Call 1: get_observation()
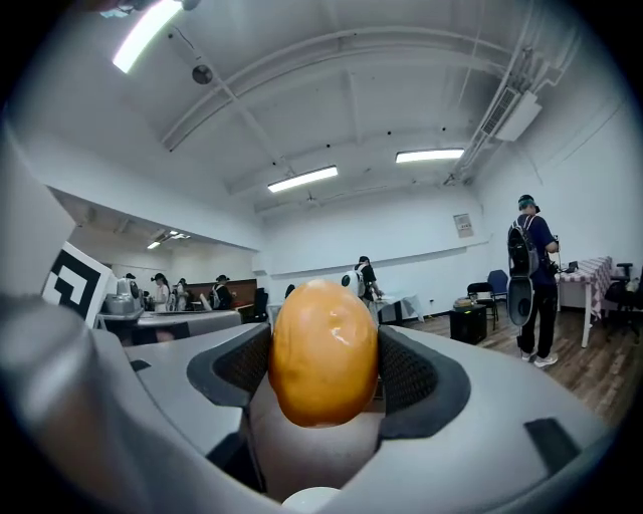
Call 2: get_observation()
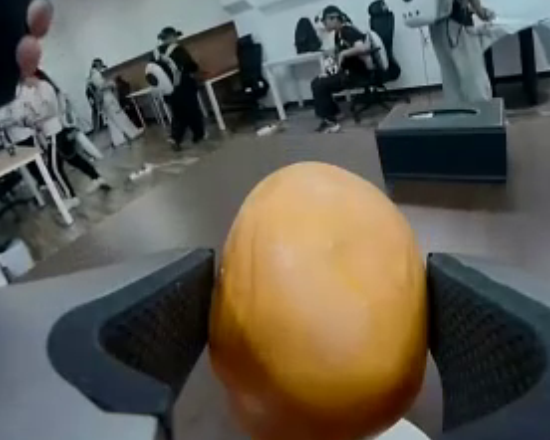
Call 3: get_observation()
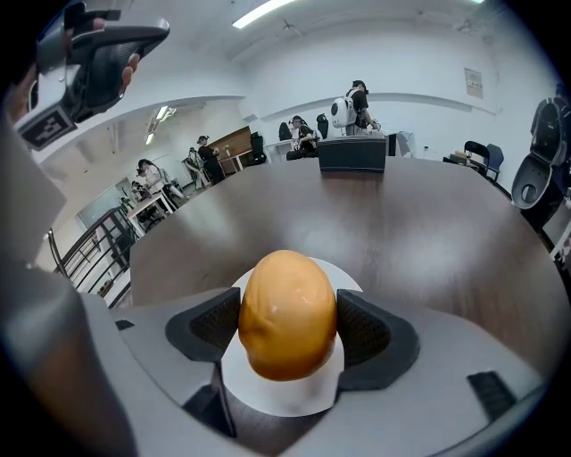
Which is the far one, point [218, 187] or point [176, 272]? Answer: Point [218, 187]
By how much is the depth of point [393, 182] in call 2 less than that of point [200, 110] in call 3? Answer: 10.9 ft
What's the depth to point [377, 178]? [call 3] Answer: 1.1 ft
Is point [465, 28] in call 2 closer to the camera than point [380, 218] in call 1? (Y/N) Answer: Y
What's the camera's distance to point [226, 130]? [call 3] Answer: 13.4 ft
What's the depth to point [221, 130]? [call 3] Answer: 13.6 ft
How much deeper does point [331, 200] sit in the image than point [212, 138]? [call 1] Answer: 7.3 ft
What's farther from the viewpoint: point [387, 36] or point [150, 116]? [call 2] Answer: Point [150, 116]
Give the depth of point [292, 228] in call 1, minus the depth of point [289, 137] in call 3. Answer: 3.8 ft
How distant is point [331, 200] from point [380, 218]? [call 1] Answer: 4.7 ft
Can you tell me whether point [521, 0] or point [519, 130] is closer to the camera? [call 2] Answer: Point [519, 130]
